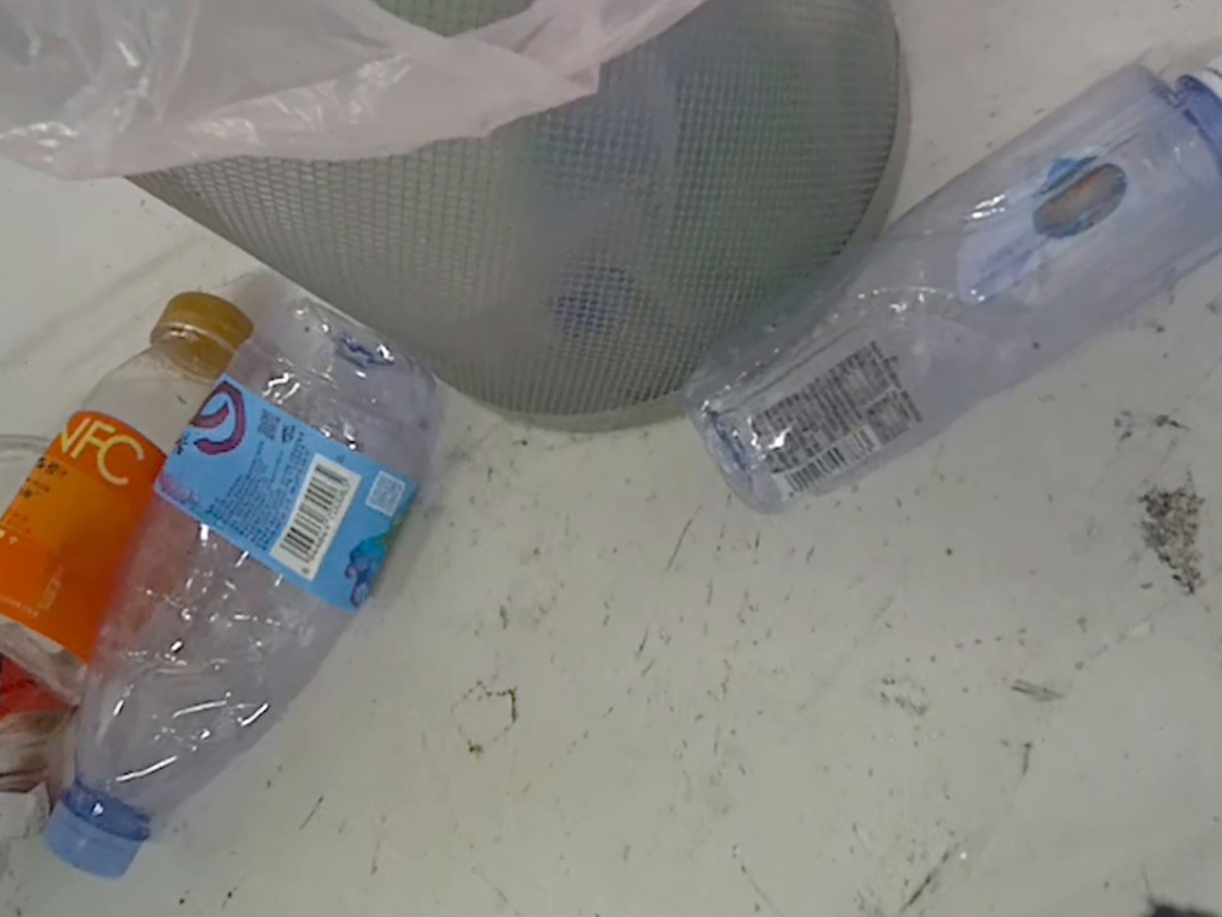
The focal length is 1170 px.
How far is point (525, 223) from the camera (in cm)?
29.7
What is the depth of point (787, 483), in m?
0.331
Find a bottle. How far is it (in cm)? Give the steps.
Pixel: (1103, 204)
Edge pixels: (947, 182), (1062, 356)
Size in the image = √((1062 - 947)² + (356 - 182)²) = 209 px
Real size ≈ 5.5 cm
Depth = focal length · real size / size in the image = 1170 · 5.5 / 209 = 30.8 cm
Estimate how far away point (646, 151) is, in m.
0.290
